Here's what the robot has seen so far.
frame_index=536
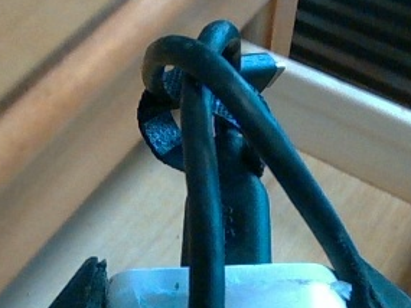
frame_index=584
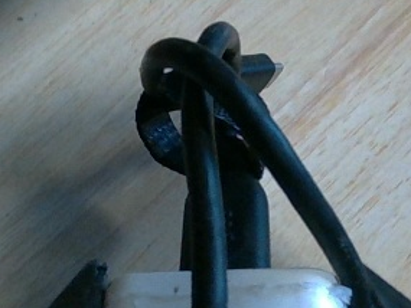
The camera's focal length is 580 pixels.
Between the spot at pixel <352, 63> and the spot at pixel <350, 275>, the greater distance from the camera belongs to the spot at pixel <352, 63>.
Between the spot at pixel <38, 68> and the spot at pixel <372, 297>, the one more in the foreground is the spot at pixel <372, 297>.
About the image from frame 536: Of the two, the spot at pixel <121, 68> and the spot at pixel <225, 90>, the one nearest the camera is the spot at pixel <225, 90>.
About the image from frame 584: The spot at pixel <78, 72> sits 16 cm from the camera.
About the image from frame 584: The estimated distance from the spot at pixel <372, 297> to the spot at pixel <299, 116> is 8 cm.
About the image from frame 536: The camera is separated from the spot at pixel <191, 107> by 9 cm.
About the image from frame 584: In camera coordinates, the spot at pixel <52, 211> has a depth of 15 cm.
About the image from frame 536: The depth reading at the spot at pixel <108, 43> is 23 cm.
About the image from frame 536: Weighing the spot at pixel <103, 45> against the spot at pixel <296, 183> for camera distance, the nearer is the spot at pixel <296, 183>.
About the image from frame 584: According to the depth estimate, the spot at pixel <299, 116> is 16 cm from the camera.
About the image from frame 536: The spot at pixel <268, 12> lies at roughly 39 cm from the camera.
